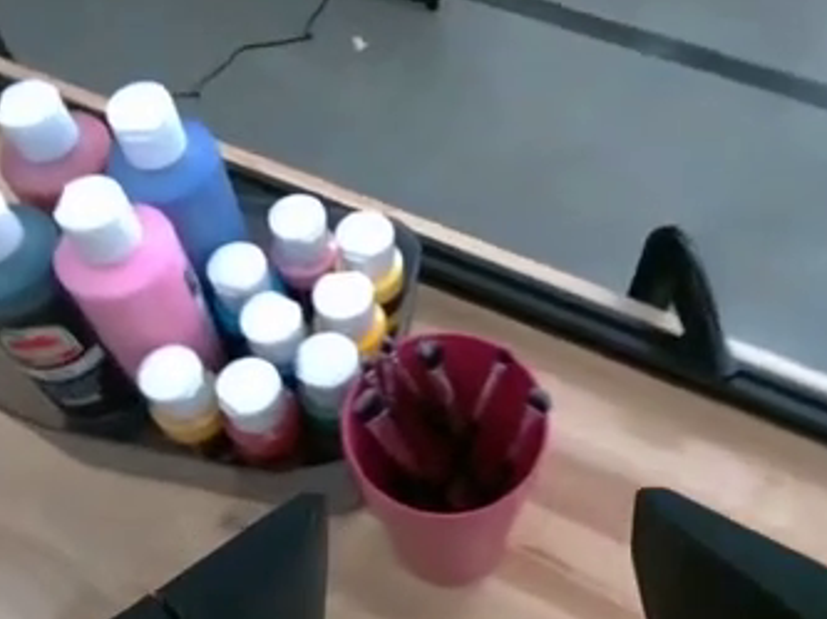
gap between jaw tips and the red cup @ (x=448, y=461)?
A. 246 millimetres
B. 40 millimetres
C. 134 millimetres
D. 73 millimetres
Answer: A. 246 millimetres
Left or right: where is the grey bin @ (x=167, y=269) relative to the jaws?
A. right
B. left
Answer: B. left
Would the gripper still be short of the grey bin @ (x=167, y=269) after advancing 410 millimetres in the direction it points?
A. No
B. Yes
Answer: A. No
